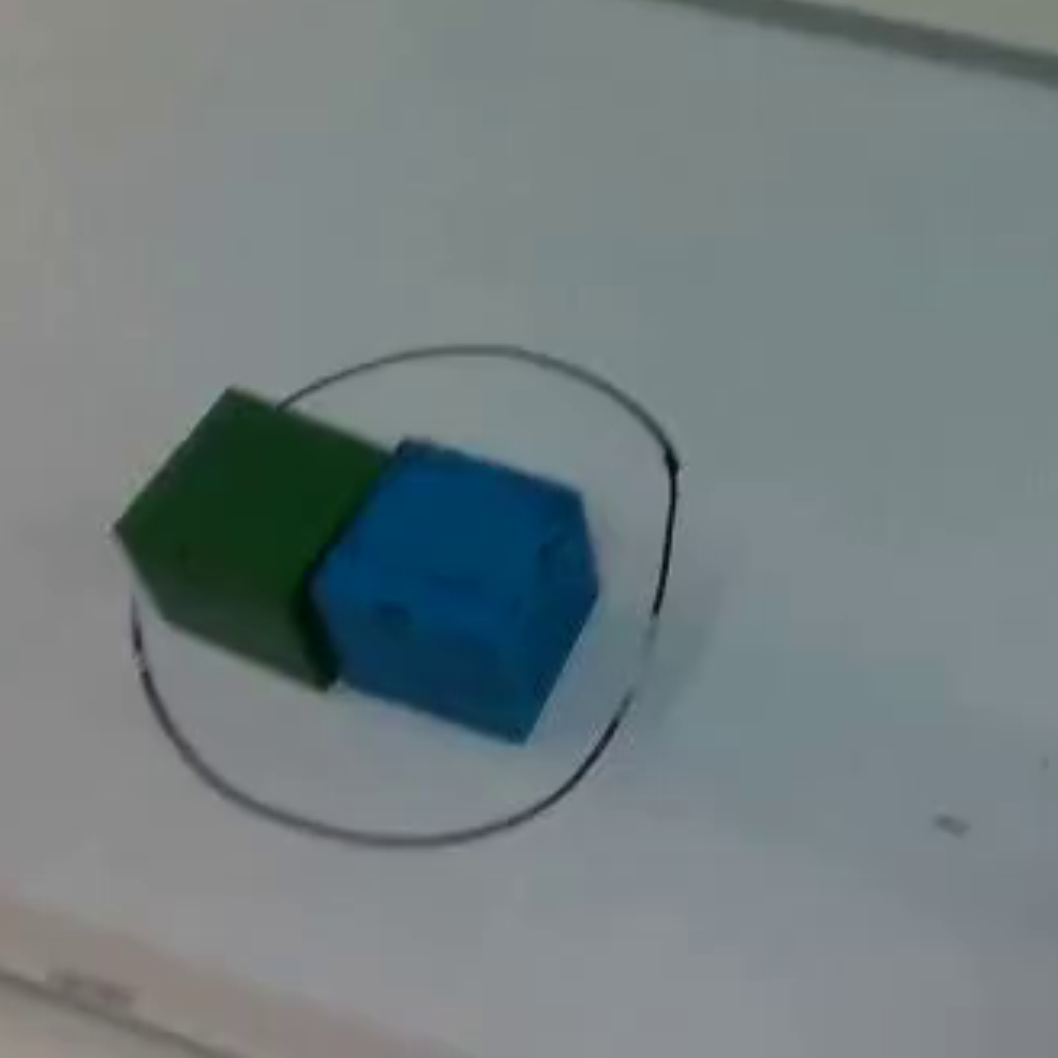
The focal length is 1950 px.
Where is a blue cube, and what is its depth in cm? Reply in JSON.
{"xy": [458, 583], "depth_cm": 45.7}
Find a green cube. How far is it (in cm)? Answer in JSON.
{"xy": [229, 529], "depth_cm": 47.0}
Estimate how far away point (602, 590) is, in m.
0.514
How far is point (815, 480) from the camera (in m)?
0.535
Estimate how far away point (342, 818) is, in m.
0.474
